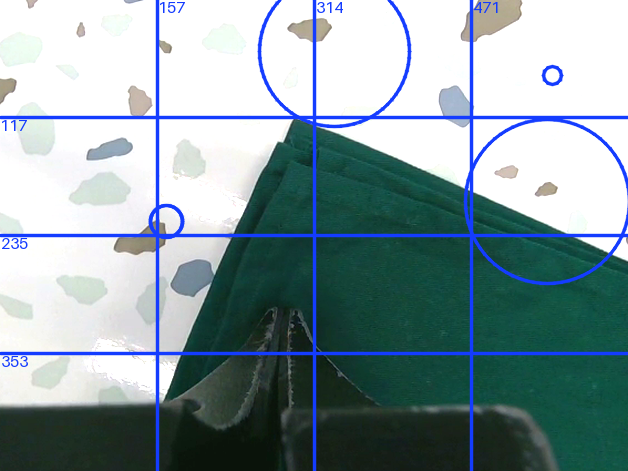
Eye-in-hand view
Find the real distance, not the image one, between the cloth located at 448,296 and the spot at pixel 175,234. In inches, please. 4.0 in
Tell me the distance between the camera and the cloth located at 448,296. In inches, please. 6.2 in
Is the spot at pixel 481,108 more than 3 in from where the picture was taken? yes
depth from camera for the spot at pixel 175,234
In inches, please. 6.0 in
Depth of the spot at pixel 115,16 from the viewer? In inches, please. 6.0 in
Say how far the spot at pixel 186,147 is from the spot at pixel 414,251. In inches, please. 3.5 in
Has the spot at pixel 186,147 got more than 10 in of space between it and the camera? no
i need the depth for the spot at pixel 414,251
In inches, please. 6.2 in
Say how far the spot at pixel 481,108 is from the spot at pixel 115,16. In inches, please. 5.3 in
